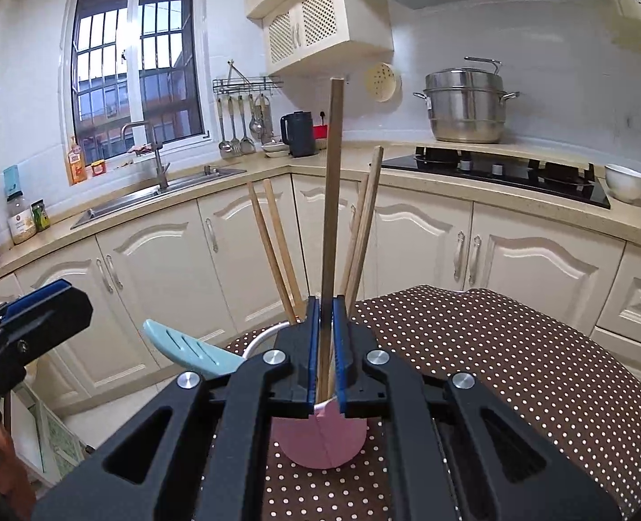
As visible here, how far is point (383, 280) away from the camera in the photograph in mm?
958

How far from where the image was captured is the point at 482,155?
2.056ft

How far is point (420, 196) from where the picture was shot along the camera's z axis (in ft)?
2.302

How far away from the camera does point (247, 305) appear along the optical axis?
1253mm

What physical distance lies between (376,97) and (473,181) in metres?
0.949

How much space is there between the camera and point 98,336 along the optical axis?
824mm

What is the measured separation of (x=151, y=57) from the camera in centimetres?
105.5

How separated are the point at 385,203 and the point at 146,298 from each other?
3.111 feet

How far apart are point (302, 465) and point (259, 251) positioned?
3.519 feet

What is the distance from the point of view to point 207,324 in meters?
1.142

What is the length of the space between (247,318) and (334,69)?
1.520m

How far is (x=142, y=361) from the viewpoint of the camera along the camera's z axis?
982 millimetres

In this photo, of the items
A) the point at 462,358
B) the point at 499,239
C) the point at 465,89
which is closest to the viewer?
the point at 462,358

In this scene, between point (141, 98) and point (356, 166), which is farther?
point (141, 98)

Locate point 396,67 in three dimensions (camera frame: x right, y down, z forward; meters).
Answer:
(0.385, -0.966, 1.108)

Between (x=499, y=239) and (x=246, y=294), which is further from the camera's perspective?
(x=246, y=294)

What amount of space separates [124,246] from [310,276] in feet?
2.881

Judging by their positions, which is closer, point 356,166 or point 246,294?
point 356,166

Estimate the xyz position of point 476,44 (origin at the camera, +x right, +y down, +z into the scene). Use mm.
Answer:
(661, -884, 745)

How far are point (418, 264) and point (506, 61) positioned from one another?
919 millimetres

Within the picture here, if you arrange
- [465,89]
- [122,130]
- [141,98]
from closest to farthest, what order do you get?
1. [465,89]
2. [122,130]
3. [141,98]

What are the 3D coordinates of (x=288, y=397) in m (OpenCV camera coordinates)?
(-0.009, 0.038, 0.068)

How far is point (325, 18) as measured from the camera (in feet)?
3.011
